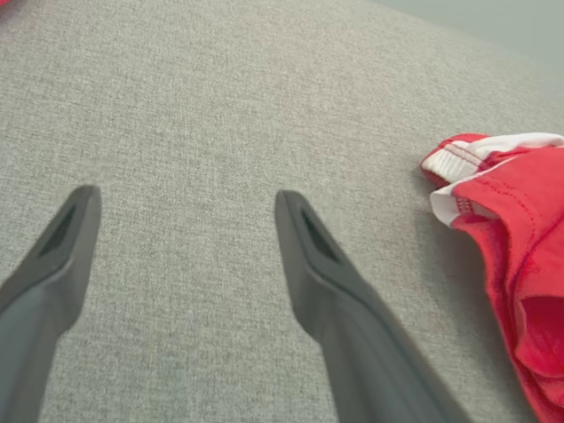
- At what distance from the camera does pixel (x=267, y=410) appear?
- I'd estimate 0.158 meters.
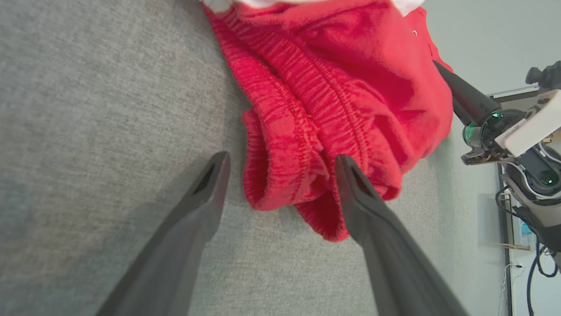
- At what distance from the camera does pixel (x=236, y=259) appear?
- I'd estimate 0.120 meters.
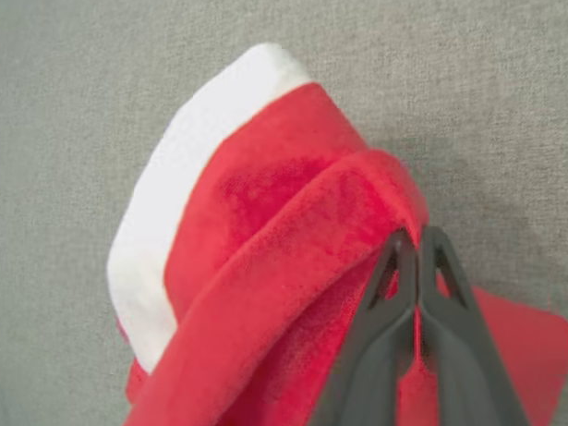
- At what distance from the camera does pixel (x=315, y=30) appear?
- I'd estimate 0.213 meters.
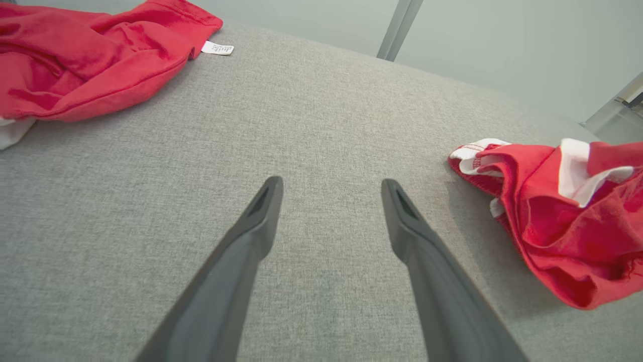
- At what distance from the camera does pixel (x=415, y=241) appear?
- I'd estimate 0.074 meters.
